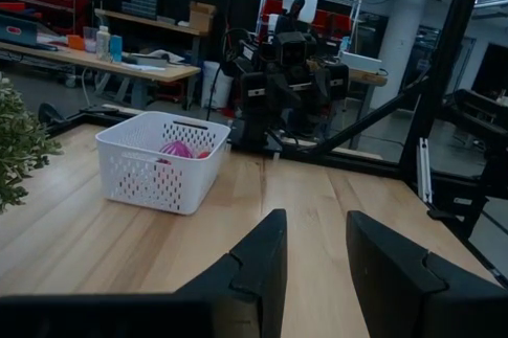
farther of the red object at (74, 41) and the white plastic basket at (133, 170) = The red object.
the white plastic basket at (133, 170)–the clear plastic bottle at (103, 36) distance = 75.1 inches.
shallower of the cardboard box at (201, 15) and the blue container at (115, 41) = The blue container.
